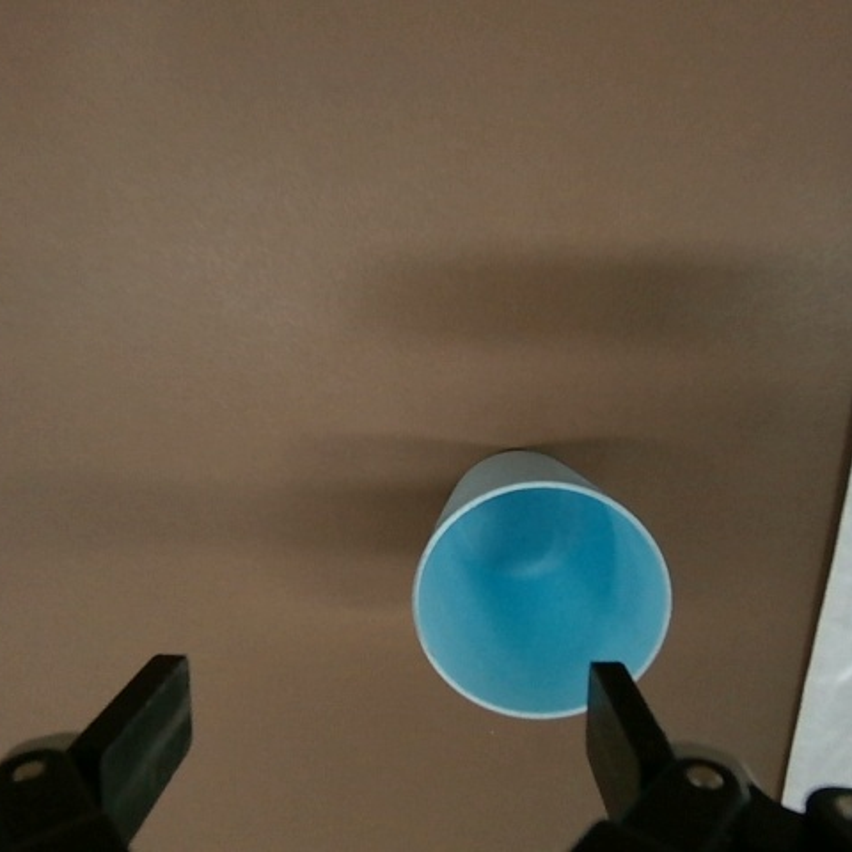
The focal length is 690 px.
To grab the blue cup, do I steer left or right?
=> right
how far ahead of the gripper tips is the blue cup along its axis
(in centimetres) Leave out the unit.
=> 12.0
